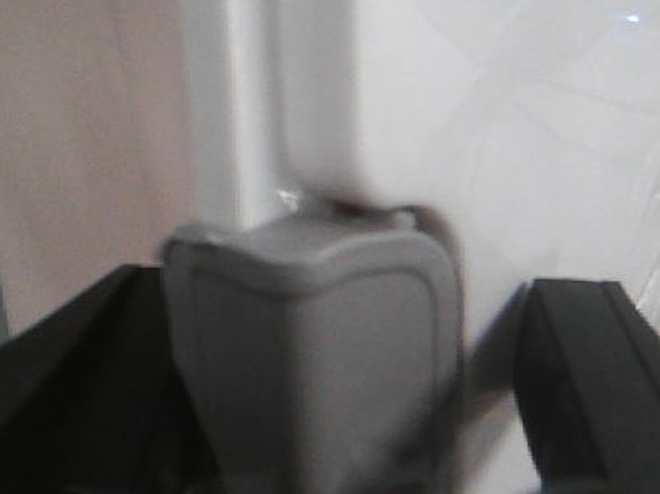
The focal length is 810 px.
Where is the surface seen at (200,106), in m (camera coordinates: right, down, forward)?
(-0.015, -0.016, 0.094)

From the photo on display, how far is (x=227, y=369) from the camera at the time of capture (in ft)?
0.308

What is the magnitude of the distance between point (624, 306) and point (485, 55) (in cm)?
3.7

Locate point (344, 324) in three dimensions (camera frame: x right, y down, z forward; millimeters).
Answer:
(2, 8, 91)

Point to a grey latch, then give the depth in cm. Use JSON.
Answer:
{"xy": [310, 372], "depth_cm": 9.0}

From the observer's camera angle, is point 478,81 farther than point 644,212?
No

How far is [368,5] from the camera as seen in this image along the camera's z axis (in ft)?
0.289

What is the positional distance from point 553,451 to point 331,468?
0.026 metres

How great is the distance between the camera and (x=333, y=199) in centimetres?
9.6

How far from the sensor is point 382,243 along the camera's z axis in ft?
0.304

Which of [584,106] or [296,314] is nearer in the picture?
[296,314]

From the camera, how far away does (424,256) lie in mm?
98

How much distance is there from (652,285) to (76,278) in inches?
5.02

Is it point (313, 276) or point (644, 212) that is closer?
point (313, 276)

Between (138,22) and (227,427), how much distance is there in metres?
0.067

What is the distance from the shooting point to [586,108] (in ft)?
0.395

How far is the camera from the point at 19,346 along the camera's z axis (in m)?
0.090

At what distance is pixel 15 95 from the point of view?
0.161m
